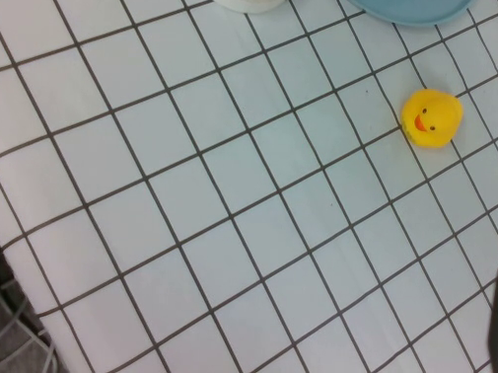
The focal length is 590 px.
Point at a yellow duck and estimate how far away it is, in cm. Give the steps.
Position in the image: (432, 113)
Opposite edges: (402, 109), (458, 128)
Span in the image = sqrt((458 - 402)^2 + (128 - 109)^2) = 59 px
Real span ≈ 4.4 cm
Distance = focal length * real span / span in the image = 590 * 4.4 / 59 = 44.0 cm
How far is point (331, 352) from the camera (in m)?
0.418
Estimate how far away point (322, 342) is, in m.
0.417
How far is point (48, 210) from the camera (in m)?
0.361
